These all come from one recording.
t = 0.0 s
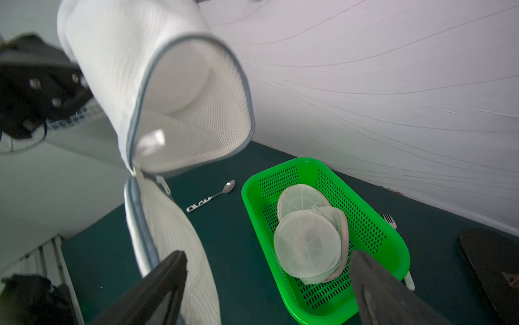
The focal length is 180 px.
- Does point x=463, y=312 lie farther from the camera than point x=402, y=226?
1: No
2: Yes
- 1: No
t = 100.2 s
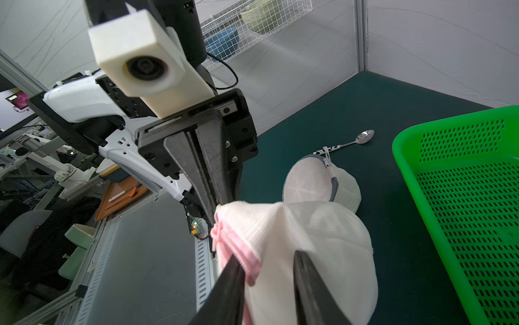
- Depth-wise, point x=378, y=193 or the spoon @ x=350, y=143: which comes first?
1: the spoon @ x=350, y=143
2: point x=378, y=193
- 2: point x=378, y=193
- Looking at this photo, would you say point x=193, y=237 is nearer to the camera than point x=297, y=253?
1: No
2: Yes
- 1: No
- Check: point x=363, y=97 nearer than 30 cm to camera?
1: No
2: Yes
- 1: No
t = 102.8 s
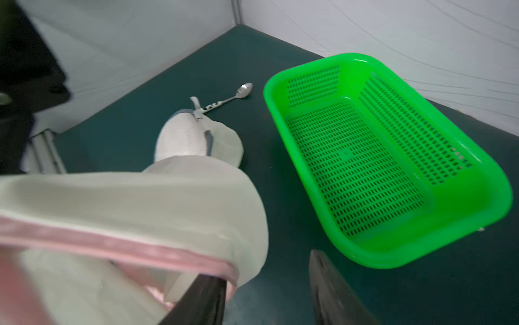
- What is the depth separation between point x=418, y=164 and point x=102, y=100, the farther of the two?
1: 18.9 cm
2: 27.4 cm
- 1: 18.9 cm
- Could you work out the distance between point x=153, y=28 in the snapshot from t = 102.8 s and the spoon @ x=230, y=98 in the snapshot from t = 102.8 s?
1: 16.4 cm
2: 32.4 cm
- 2: 32.4 cm
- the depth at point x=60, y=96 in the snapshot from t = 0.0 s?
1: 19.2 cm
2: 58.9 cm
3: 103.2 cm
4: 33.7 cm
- 1: 19.2 cm
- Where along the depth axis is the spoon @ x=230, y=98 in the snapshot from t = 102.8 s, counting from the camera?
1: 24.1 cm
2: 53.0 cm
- 2: 53.0 cm
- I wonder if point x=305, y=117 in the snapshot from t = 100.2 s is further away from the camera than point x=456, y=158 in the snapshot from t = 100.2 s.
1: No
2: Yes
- 2: Yes
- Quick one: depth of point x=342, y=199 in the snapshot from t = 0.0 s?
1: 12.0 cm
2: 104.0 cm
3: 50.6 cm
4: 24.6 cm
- 3: 50.6 cm
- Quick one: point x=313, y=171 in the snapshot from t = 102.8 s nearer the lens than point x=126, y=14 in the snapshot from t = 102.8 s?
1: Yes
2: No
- 1: Yes
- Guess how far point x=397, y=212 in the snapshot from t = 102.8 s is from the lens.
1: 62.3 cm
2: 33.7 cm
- 2: 33.7 cm
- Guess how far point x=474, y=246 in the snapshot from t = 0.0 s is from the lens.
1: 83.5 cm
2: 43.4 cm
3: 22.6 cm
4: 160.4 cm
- 2: 43.4 cm
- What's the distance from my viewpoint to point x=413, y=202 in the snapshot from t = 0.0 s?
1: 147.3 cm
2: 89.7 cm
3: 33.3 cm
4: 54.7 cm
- 4: 54.7 cm
